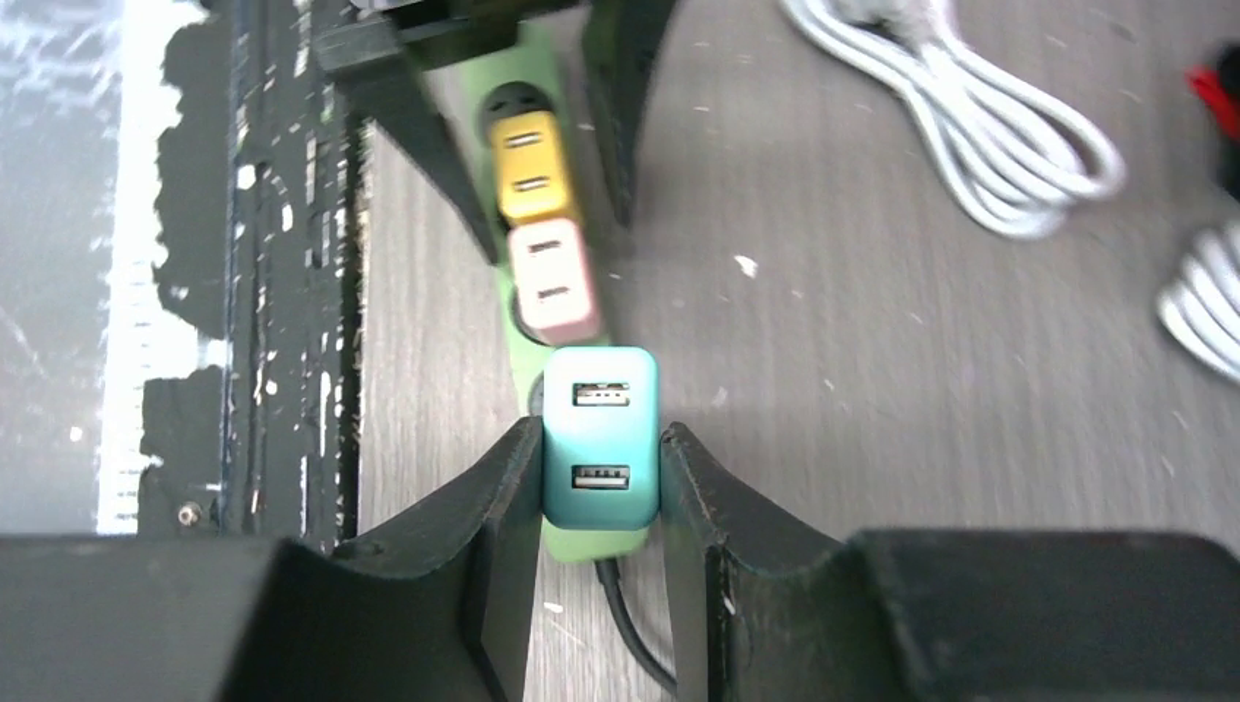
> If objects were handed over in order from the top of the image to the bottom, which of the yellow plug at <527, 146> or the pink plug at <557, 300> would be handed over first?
the yellow plug
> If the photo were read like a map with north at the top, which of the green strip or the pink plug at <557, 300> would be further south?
the pink plug
